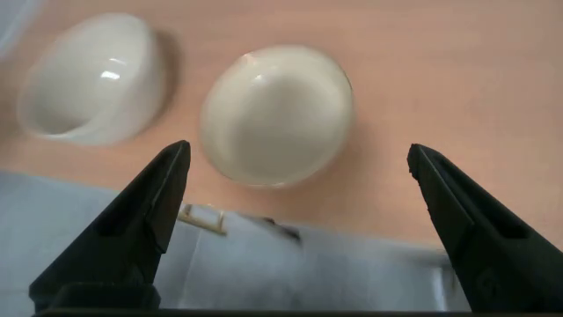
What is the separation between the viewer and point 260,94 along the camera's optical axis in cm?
32.8

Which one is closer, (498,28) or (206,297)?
(498,28)

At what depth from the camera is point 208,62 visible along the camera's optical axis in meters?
0.38

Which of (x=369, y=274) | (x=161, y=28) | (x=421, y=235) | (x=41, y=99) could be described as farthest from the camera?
(x=369, y=274)

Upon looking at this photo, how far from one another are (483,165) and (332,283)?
2.645 ft

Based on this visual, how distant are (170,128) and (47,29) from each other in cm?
40.9

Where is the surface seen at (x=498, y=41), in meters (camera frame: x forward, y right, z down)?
(0.294, 0.222, -0.119)

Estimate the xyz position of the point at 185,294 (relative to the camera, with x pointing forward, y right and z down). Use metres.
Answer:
(1.053, -0.353, 0.502)

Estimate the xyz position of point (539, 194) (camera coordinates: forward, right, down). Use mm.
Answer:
(220, 197, 28)

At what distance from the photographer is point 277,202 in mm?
263

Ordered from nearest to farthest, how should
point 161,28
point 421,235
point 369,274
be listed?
point 421,235
point 161,28
point 369,274

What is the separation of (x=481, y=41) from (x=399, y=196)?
19.6 cm

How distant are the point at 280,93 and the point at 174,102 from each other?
0.14 meters

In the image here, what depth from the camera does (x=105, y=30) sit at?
1.103ft

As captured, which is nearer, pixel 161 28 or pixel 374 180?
pixel 374 180

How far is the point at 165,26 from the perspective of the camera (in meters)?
0.44

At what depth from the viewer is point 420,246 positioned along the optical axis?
22.2 centimetres

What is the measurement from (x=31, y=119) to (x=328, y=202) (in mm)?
302

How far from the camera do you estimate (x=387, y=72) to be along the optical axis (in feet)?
1.00

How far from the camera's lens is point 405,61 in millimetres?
308

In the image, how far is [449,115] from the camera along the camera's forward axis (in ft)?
0.88

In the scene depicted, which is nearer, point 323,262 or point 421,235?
point 421,235

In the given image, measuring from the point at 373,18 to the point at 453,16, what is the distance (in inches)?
3.41
